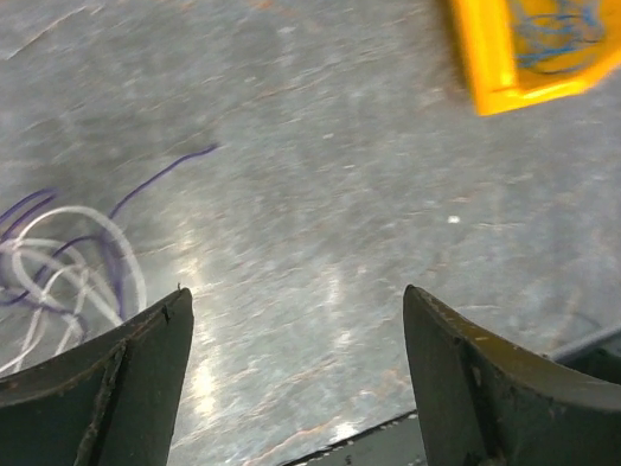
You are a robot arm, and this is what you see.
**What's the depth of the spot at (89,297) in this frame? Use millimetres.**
Looks like 238 mm.

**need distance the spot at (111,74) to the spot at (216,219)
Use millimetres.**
I get 94 mm.

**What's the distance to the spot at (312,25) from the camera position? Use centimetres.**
Maybe 29.2 cm.

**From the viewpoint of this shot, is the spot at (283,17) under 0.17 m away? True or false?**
false

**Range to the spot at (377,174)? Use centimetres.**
Depth: 33.0 cm.

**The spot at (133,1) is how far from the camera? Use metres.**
It's 0.236 m away.

